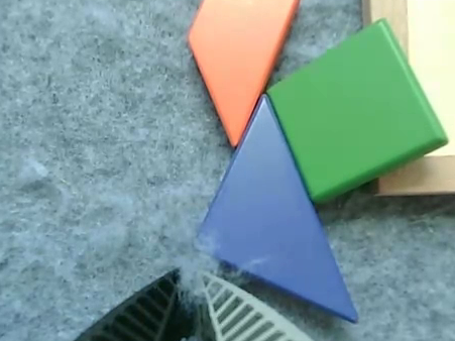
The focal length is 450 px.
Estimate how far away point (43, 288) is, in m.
0.14
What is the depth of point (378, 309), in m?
0.13
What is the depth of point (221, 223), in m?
0.12
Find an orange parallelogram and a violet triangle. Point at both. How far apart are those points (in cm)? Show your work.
Orange parallelogram: at (243, 40), depth ≈ 12.6 cm
Violet triangle: at (275, 220), depth ≈ 12.0 cm
Gap in the image plane ≈ 5.0 cm
Depth gap = 12.6 − 12.0 = 0.6 cm
Straight-line distance = √(gap in the image plane² + depth gap²) = √(5.0² + 0.6²) = 5.0 cm
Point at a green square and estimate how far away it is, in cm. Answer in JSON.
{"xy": [354, 111], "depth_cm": 11.5}
